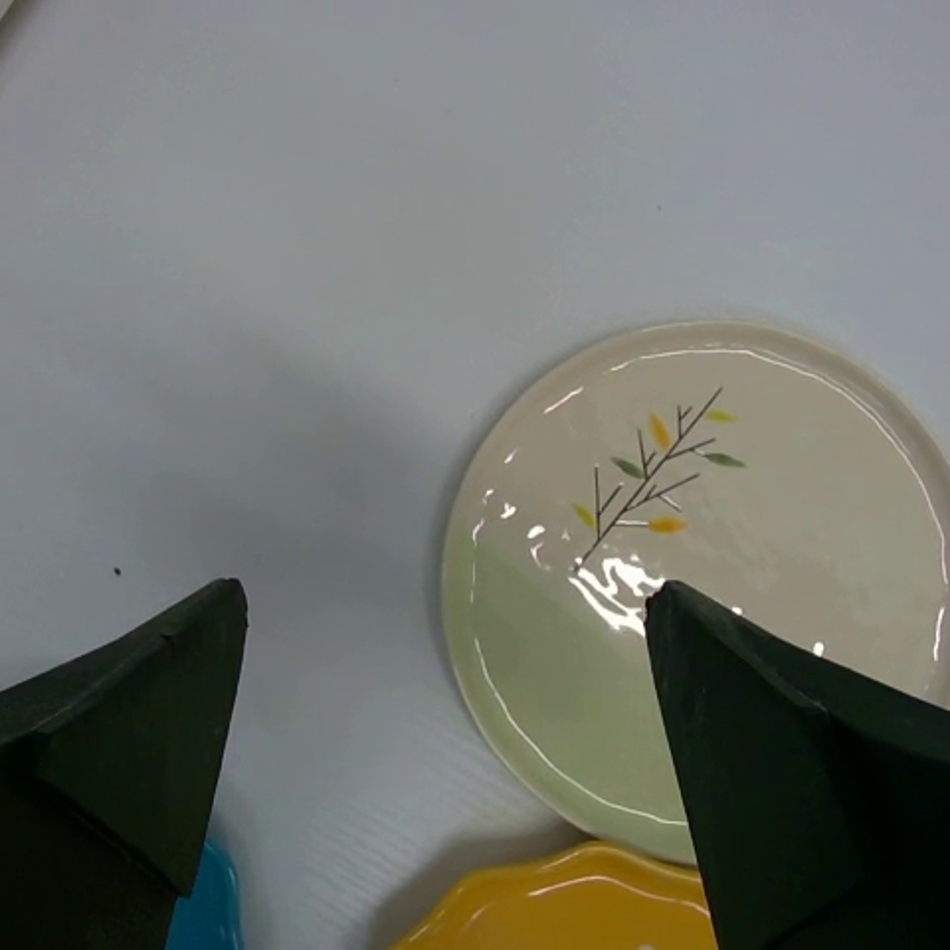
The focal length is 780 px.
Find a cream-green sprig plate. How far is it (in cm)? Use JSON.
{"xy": [741, 574], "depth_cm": 30.8}
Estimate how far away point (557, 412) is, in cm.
31.0
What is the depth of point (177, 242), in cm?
32.0
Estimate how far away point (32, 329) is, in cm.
31.8
